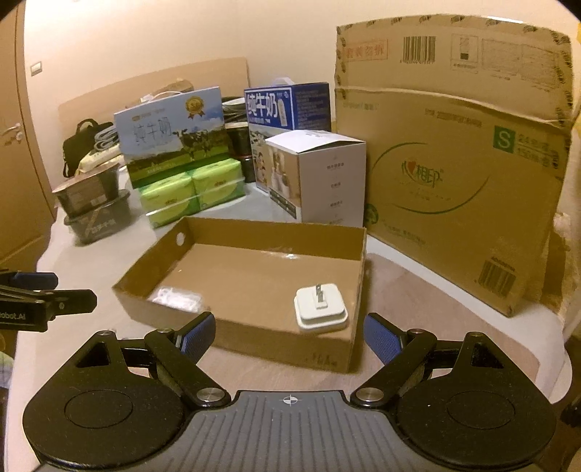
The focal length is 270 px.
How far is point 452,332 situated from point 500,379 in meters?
0.304

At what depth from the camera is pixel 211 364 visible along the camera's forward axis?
0.301 m

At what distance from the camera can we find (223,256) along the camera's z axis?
1.574 feet

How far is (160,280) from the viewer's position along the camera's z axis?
0.434 metres

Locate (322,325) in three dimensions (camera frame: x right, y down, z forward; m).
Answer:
(0.040, 0.090, 0.320)

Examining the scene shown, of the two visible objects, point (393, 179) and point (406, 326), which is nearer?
point (406, 326)

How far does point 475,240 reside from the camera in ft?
1.027

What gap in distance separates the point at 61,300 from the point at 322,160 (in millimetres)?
370

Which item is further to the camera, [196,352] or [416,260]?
[416,260]

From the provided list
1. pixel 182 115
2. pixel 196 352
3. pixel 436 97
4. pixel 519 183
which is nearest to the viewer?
pixel 196 352

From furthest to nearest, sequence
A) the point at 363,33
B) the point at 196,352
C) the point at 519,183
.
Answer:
the point at 363,33 → the point at 519,183 → the point at 196,352

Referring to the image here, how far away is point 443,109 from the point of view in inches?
10.84

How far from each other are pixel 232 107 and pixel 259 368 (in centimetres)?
144.0

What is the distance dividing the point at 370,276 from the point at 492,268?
0.626 feet

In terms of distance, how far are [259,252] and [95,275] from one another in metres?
0.357

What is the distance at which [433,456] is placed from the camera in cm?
3.5

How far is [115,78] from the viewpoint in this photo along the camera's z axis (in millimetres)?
1156

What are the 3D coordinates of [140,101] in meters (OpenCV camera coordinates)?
(-0.854, -0.860, 1.211)

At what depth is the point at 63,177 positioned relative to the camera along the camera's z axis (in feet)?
3.925

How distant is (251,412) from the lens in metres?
0.052

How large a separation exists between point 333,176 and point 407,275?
0.196 meters

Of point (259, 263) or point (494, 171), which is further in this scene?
point (259, 263)

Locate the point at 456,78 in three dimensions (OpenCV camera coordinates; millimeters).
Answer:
(207, -215, 240)
